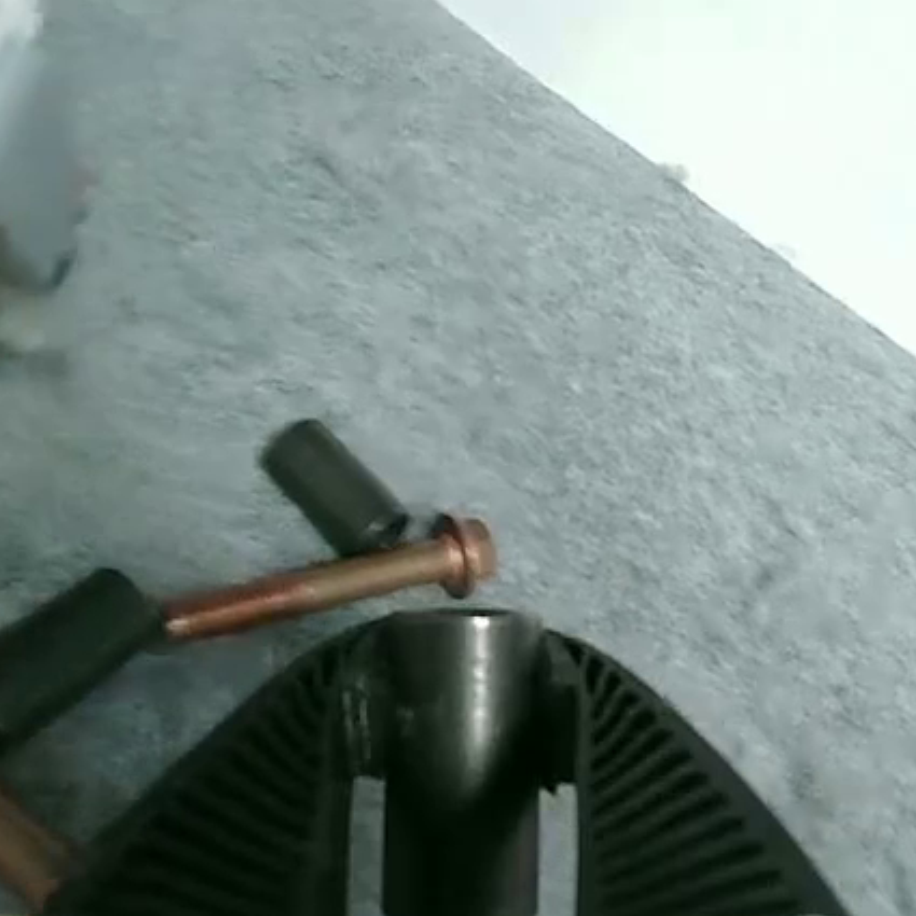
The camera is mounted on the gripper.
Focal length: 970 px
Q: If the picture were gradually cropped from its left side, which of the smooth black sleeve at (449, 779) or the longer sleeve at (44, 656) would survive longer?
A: the smooth black sleeve
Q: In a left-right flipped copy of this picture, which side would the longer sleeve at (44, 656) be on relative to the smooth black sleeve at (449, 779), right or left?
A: right
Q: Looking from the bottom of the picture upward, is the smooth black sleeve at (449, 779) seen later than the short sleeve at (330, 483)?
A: no
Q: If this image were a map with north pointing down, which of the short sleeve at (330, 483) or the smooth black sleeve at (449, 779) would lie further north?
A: the smooth black sleeve
